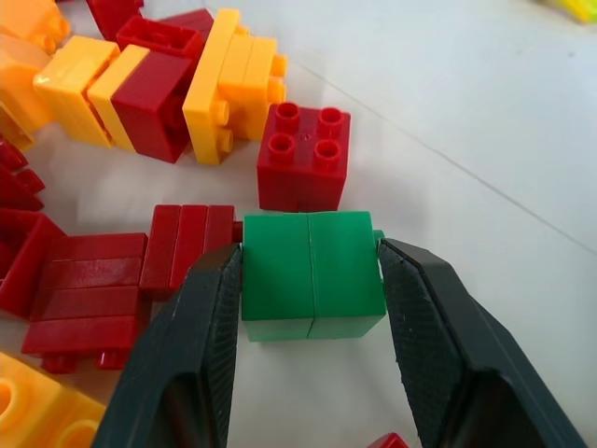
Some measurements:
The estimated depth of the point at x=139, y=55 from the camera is 14.6 centimetres.
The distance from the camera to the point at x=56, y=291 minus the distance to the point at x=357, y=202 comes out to -4.2 centimetres.
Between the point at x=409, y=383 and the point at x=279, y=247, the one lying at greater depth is the point at x=279, y=247.
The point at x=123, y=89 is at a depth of 13.6 centimetres.
